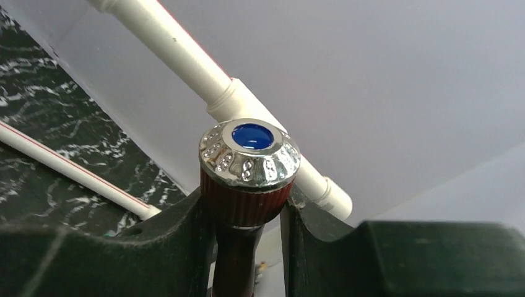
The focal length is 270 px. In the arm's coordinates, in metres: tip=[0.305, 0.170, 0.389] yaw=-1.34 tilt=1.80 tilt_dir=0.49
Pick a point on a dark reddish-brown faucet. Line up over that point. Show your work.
Dark reddish-brown faucet: pixel (248, 151)
Going straight down, the gripper lands: below the picture
Gap right in the picture ≈ -0.030 m
Gap up in the picture ≈ -0.037 m, after correcting for the viewing angle (in raw pixels, the point is above the landing spot)
Picture right, in the arm's axes = (cos(yaw), sin(yaw)) = (cos(-1.34), sin(-1.34)) = (0.229, -0.973)
Picture up, in the arm's axes = (-sin(yaw), cos(yaw)) = (0.973, 0.229)
Move = gap right × picture right + gap up × picture up = -0.030 × (0.229, -0.973) + (-0.037) × (0.973, 0.229) = (-0.043, 0.021) m
New position = tip + move = (0.305, 0.170) + (-0.043, 0.021) = (0.262, 0.191) m
Distance to move = √((-0.043)² + 0.021²) = 0.048 m
Lined up before moving (within 0.02 m)? 0.048 ≥ 0.02, so no
